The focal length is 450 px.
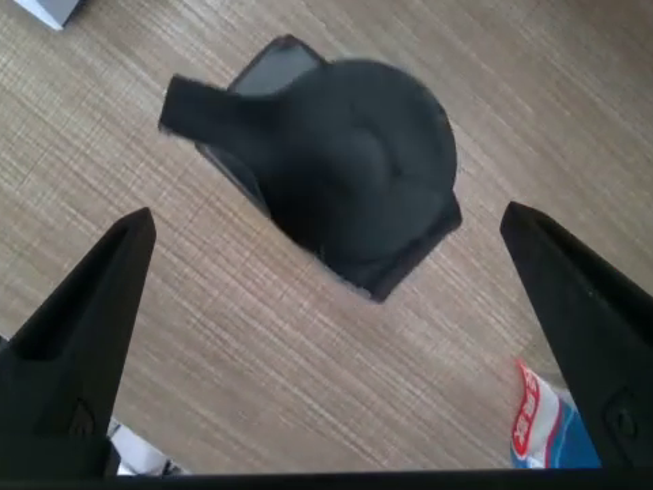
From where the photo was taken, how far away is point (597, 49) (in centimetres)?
20.6

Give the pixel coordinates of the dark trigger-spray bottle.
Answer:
(348, 162)

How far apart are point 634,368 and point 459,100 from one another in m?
0.15

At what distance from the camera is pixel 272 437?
0.652ft

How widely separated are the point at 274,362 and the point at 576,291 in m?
0.13

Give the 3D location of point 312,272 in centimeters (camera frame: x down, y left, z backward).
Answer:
(1.2, 0.7, -19.6)

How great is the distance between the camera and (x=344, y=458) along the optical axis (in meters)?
0.20

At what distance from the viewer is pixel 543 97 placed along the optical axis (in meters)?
0.20

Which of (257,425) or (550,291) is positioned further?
(257,425)

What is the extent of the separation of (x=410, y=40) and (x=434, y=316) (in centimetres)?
12.1

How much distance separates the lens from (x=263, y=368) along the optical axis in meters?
0.20

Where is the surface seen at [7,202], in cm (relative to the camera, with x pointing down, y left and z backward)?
(-1.8, 13.5, -17.8)

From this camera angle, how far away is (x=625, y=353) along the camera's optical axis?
3.28 inches

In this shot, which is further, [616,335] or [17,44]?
[17,44]

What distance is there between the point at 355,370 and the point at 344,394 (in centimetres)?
1.2

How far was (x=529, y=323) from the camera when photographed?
0.21 meters

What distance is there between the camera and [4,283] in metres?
0.18

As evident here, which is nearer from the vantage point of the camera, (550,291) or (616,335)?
(616,335)
